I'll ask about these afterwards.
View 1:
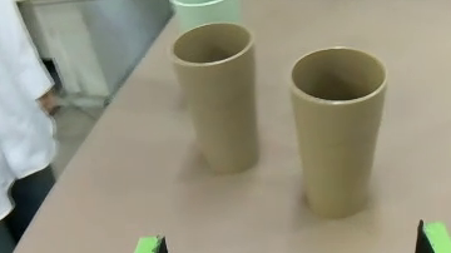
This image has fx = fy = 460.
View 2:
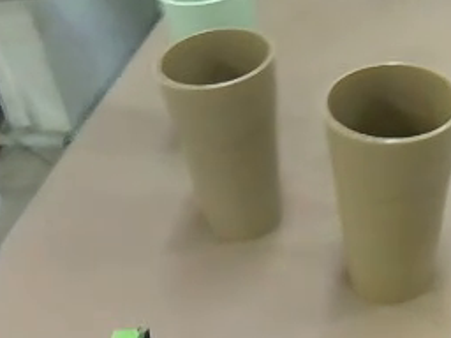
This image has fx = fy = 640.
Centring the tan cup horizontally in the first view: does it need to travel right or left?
left
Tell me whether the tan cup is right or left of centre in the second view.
right
